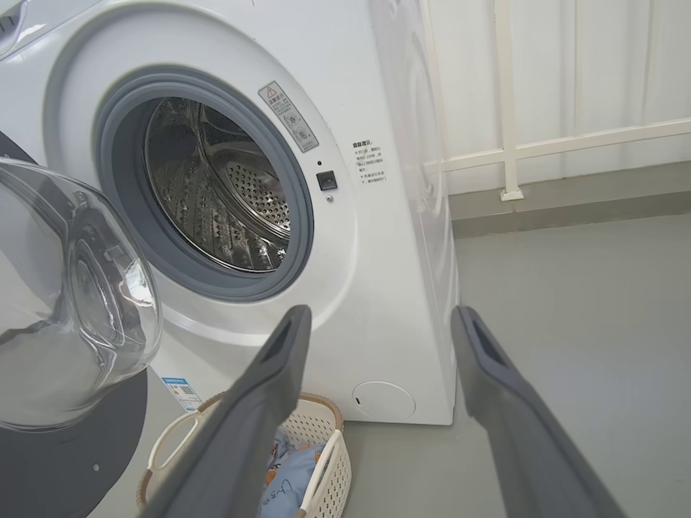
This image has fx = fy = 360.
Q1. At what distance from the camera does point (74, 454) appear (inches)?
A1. It's roughly 13.1 in from the lens.

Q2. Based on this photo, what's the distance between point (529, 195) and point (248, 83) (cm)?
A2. Close to 102.9 cm.

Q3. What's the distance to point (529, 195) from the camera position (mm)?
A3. Roughly 1124 mm from the viewpoint.

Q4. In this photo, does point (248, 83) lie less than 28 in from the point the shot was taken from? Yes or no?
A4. Yes.

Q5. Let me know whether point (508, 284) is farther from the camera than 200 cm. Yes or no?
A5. No.

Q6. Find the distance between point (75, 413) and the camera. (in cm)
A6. Looks like 33.4 cm.

